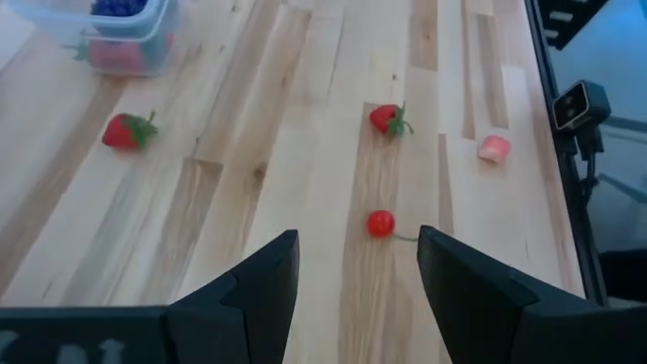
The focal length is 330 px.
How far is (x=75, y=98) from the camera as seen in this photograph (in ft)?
1.136

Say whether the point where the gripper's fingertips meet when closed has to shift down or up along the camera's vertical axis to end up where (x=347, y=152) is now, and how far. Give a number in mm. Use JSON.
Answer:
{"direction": "up", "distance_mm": 55}

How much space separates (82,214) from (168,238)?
0.081 m

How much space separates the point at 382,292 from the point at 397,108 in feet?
0.618

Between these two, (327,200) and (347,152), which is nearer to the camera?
(327,200)

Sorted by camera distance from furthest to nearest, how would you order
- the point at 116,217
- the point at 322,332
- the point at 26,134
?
the point at 26,134 > the point at 116,217 > the point at 322,332

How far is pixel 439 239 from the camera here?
0.094 metres

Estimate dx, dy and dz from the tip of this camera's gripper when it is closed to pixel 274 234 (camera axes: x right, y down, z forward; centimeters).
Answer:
(-5.8, 2.6, 19.4)

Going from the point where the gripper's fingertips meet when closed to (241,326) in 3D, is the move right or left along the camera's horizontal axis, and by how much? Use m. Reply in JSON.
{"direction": "left", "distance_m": 0.025}

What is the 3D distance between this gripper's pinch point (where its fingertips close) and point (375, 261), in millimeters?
202

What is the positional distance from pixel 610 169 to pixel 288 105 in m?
0.381

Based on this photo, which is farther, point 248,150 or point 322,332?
point 248,150

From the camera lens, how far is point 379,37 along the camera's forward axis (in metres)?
0.439

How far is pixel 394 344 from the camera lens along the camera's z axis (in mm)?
272

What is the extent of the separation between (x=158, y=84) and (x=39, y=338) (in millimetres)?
389

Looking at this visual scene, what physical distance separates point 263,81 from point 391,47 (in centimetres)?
17.9

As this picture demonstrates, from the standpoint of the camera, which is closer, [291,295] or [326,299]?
[291,295]

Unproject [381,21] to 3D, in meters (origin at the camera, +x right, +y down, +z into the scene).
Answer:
(0.077, -0.228, 0.455)

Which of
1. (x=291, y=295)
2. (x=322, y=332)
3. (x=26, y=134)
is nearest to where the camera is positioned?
(x=291, y=295)

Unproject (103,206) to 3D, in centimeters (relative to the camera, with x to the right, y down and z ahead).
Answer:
(-20.5, 2.0, 29.8)

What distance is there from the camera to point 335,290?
0.286 meters

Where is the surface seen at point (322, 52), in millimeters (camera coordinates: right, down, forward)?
(-5, -169, 415)

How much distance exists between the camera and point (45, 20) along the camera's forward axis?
11.25 inches

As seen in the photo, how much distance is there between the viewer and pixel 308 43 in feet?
1.375

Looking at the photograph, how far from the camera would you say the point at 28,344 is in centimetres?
3.6

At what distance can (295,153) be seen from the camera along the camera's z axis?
1.131ft

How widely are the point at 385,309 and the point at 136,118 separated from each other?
0.311 meters
